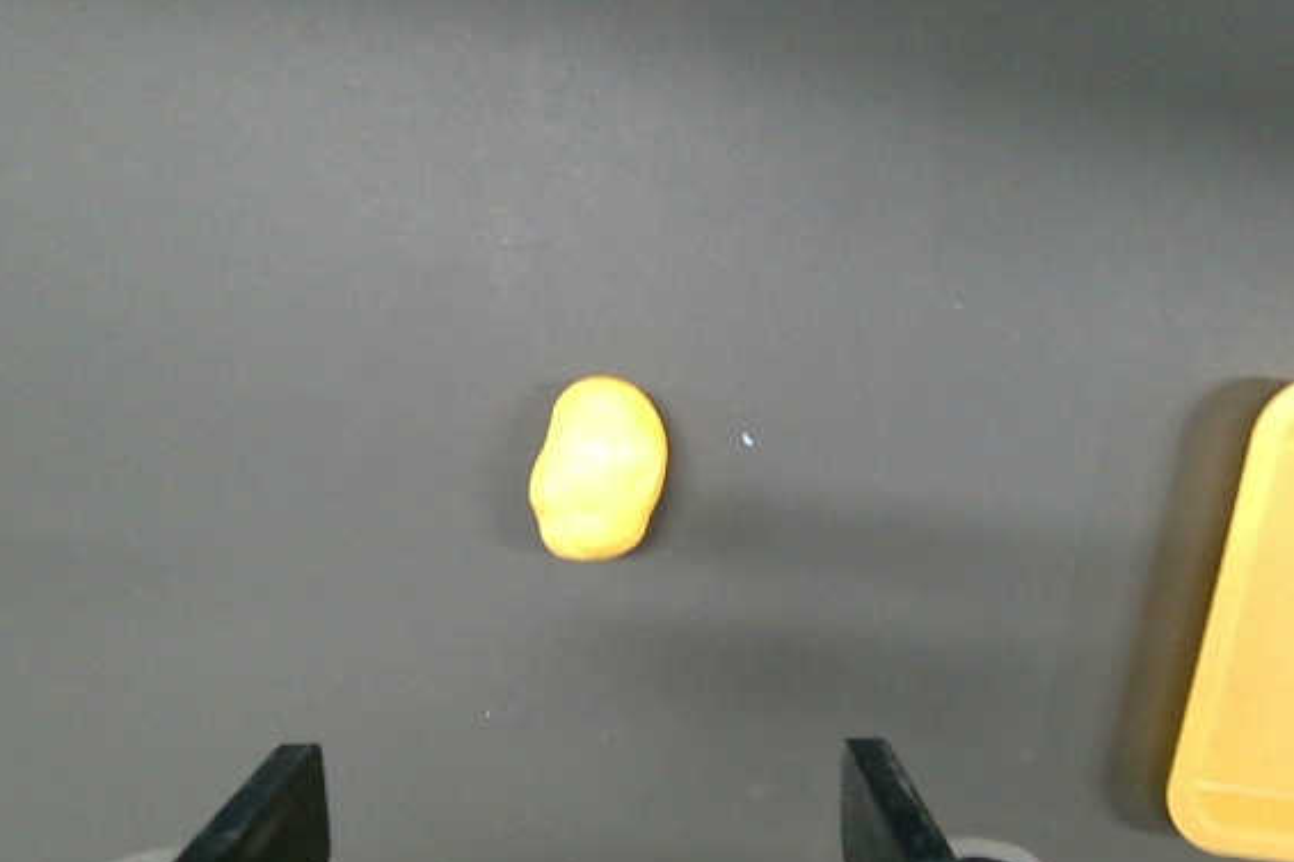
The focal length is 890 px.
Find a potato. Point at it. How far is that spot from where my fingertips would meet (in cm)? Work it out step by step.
Where the fingertips would meet: pixel (587, 799), depth ≈ 16.4 cm
Potato: pixel (597, 467), depth ≈ 42.9 cm
Forward = object depth - fingertip depth = 42.9 - 16.4 = 26.5 cm
Right of the fingertips ≈ -1.1 cm
Down from the fingertips ≈ -6.1 cm
Distance = √(forward² + right² + down²) = √(26.5² + (-1.1)² + (-6.1)²) = 27.2 cm
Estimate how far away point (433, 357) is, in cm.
47.2
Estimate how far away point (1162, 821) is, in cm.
50.5
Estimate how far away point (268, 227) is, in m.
0.462
